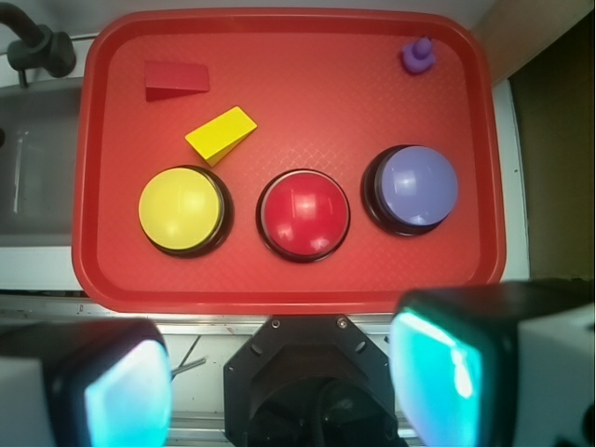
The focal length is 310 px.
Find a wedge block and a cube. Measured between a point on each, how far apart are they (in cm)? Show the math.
Wedge block: pixel (175, 79), depth ≈ 29.8 cm
Cube: pixel (222, 133), depth ≈ 28.3 cm
Difference in the image plane ≈ 7.8 cm
Depth difference = 29.8 − 28.3 = 1.5 cm
Total distance = √(difference in the image plane² + depth difference²) = √(7.8² + 1.5²) = 7.9 cm
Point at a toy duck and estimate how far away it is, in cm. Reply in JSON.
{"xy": [418, 57], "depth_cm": 29.7}
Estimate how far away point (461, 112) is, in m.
0.310
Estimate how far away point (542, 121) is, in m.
0.289
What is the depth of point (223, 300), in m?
0.277
